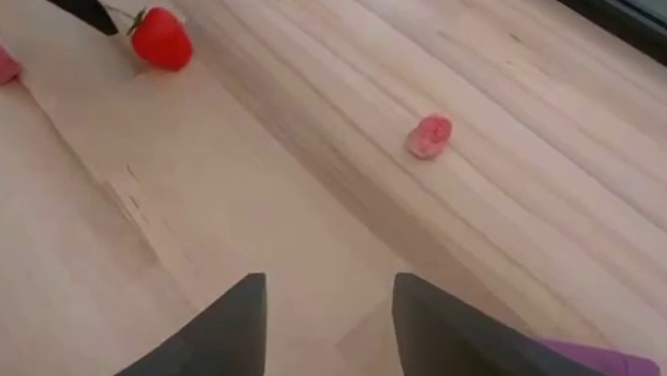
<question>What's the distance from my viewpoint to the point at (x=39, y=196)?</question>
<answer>0.291 meters</answer>
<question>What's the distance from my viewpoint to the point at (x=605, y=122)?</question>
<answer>0.358 meters</answer>
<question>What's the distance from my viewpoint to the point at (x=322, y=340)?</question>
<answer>0.262 meters</answer>
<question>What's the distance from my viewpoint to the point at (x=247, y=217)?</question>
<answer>0.297 meters</answer>
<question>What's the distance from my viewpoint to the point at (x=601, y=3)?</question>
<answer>0.402 meters</answer>
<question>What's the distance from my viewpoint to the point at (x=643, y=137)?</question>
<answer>0.355 meters</answer>
